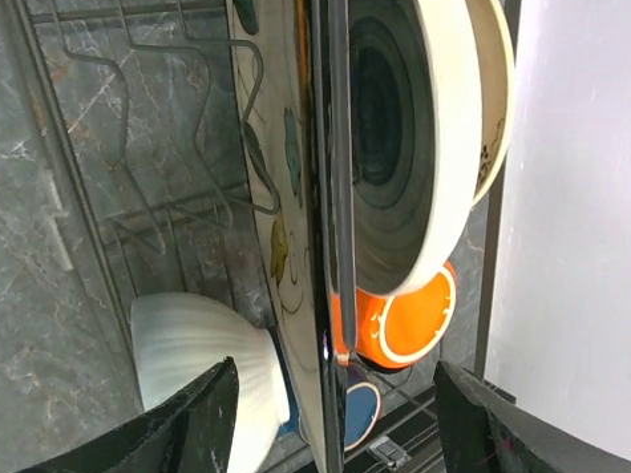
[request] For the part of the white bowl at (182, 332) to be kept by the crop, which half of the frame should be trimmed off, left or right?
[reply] Right
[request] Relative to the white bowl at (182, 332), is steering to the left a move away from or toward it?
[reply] Toward
